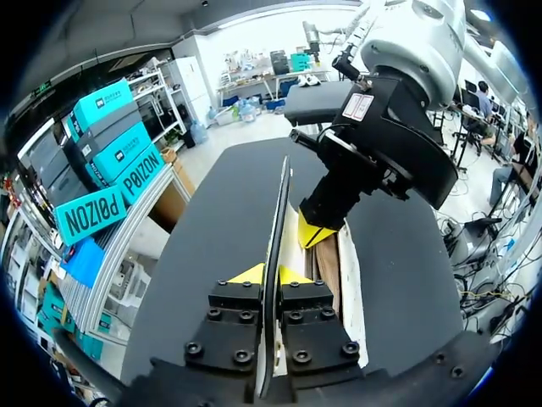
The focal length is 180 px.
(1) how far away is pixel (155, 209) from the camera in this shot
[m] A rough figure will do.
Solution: About 1.04 metres.
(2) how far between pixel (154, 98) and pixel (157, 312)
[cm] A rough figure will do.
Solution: Around 370 centimetres.
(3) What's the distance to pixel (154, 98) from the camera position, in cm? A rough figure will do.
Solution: Its depth is about 248 centimetres.
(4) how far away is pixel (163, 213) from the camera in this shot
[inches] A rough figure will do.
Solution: I'd estimate 43 inches.
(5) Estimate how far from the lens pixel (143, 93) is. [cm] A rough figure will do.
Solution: About 208 centimetres.
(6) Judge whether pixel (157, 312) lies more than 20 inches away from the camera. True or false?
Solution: False.
